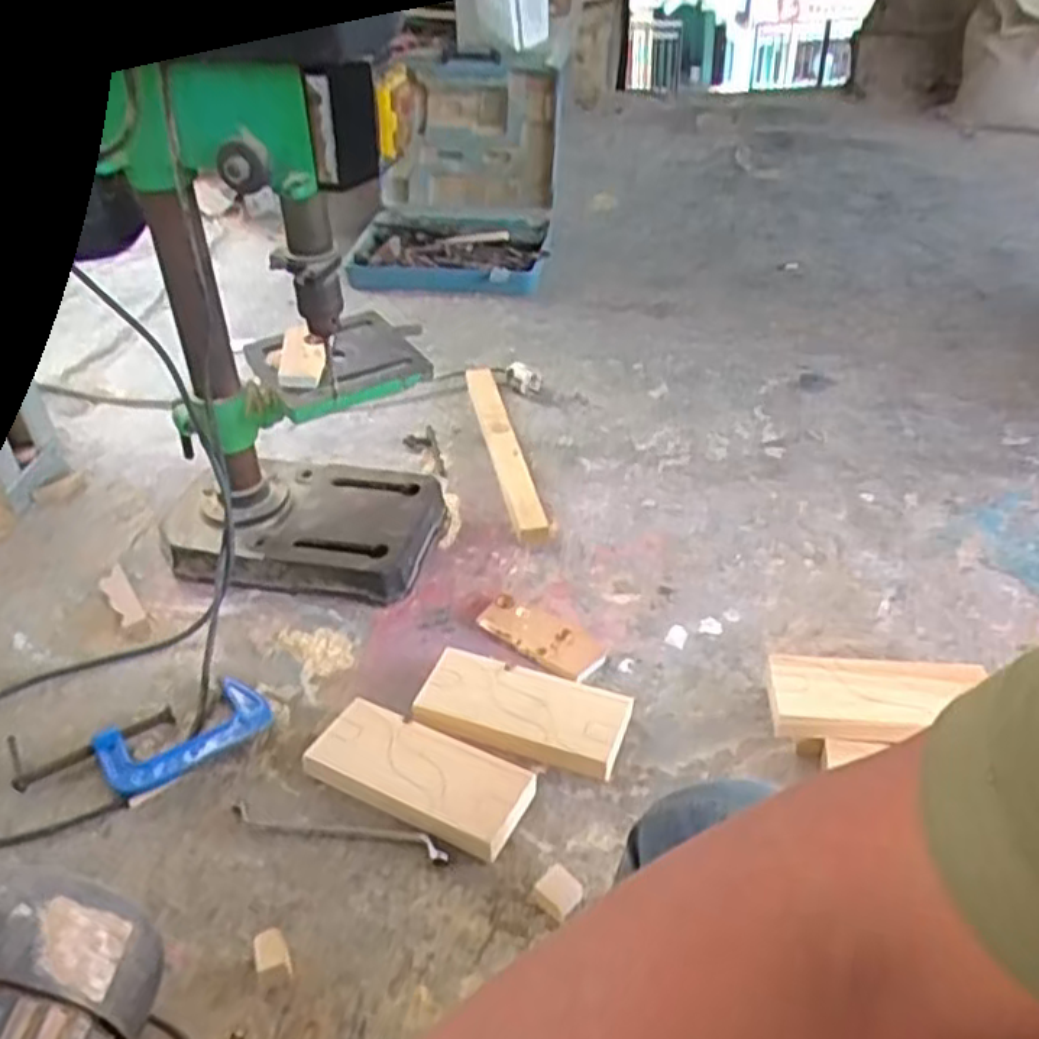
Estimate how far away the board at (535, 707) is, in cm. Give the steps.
Endpoints: (423, 684), (623, 741)
True span ≈ 18.2 cm
Span in pixels = √((623 - 423)² + (741 - 684)²) = 208 px
Focal length ≈ 910 px
Distance from the camera = focal length · true span / span in pixels = 910 · 18.2 / 208 = 79.6 cm
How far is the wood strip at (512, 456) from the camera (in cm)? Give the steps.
Endpoints: (470, 369), (537, 540)
True span ≈ 23.1 cm
Span in pixels = √((537 - 470)² + (540 - 369)²) = 184 px
Distance from the camera = focal length · true span / span in pixels = 910 · 23.1 / 184 = 114.2 cm
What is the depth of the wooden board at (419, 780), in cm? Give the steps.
Endpoints: (325, 728), (519, 823)
True span ≈ 17.7 cm
Span in pixels = √((519 - 325)² + (823 - 728)²) = 216 px
Distance from the camera = focal length · true span / span in pixels = 910 · 17.7 / 216 = 74.6 cm
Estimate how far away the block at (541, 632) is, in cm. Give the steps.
Endpoints: (484, 609), (599, 667)
True span ≈ 12.6 cm
Span in pixels = √((599 - 484)² + (667 - 609)²) = 129 px
Distance from the camera = focal length · true span / span in pixels = 910 · 12.6 / 129 = 88.9 cm
